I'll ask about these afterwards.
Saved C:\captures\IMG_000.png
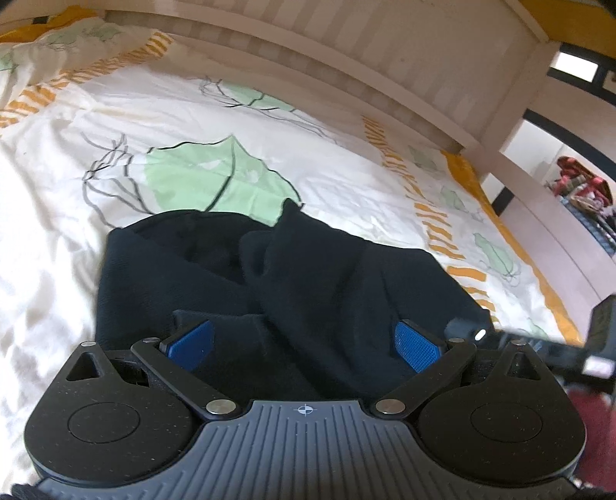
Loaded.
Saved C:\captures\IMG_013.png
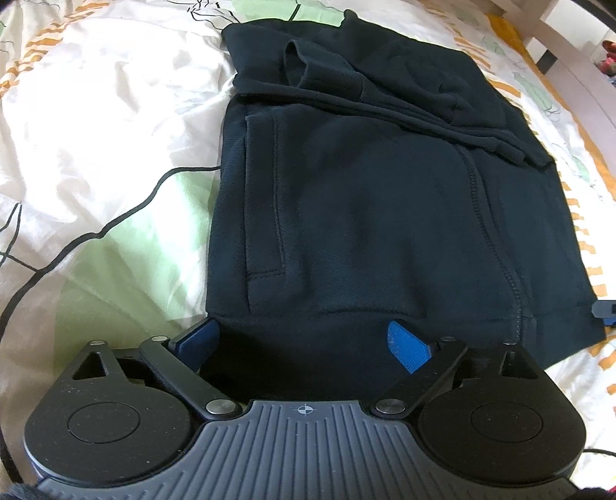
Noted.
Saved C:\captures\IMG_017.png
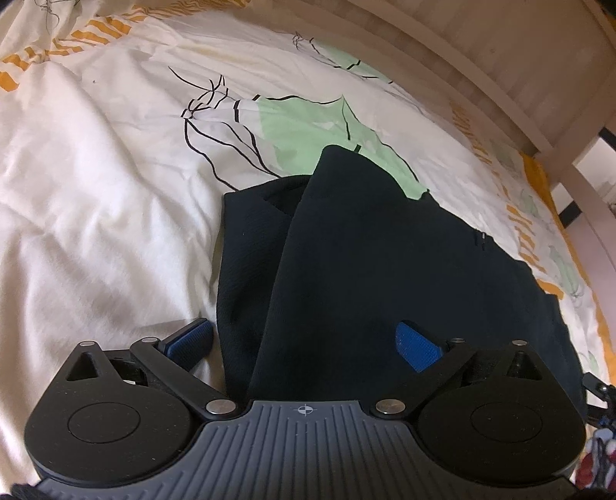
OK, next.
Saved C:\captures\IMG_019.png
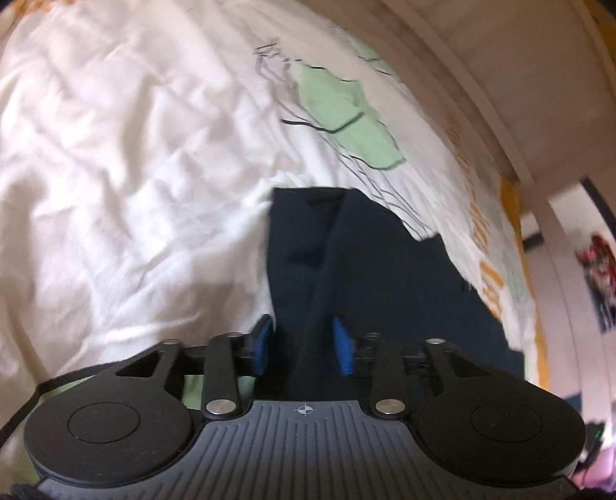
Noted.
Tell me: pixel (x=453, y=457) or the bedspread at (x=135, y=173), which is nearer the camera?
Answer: pixel (x=453, y=457)
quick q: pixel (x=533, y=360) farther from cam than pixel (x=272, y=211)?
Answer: yes
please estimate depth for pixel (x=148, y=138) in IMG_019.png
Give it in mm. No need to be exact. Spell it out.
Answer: one hundred fifty-four millimetres
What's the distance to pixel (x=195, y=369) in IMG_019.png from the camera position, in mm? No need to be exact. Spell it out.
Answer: ninety millimetres
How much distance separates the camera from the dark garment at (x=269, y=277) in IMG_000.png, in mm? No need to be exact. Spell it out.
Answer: two hundred twenty-two millimetres
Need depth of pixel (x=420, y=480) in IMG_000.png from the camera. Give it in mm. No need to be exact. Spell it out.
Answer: thirty-seven millimetres
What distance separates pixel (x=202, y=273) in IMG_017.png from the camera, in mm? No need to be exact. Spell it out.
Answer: one hundred forty millimetres
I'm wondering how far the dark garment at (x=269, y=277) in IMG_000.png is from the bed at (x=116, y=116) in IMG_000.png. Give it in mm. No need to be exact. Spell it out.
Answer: three hundred ninety-nine millimetres
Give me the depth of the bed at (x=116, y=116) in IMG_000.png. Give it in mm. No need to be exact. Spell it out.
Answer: three hundred fifty-four millimetres
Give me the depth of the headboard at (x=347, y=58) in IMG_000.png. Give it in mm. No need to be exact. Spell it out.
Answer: eight hundred eighty-seven millimetres
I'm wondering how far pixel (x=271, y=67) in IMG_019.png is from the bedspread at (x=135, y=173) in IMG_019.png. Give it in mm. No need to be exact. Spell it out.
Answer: two hundred thirty-one millimetres
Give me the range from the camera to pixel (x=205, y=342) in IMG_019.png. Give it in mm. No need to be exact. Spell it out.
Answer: one hundred twenty-four millimetres
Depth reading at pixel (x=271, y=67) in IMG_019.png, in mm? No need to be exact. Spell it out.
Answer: two hundred seventy-nine millimetres
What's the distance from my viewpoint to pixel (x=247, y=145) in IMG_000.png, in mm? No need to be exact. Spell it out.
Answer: four hundred fifty-six millimetres
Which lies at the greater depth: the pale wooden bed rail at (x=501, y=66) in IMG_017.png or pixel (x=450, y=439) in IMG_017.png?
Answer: the pale wooden bed rail at (x=501, y=66) in IMG_017.png
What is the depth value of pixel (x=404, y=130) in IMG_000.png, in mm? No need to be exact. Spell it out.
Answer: one thousand sixty millimetres
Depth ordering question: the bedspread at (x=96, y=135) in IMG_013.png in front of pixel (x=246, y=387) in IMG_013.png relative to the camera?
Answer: no
